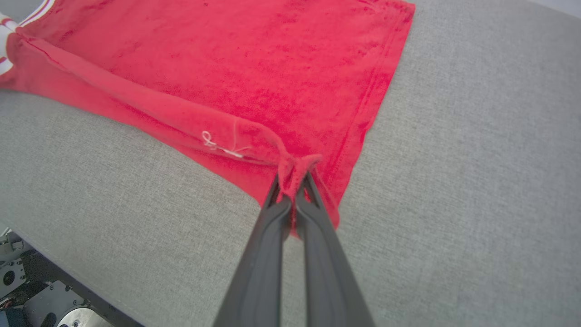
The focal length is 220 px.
depth at point x=455, y=100: 20.1 cm
point x=144, y=177 range from camera: 19.4 cm
depth of point x=413, y=281: 16.1 cm
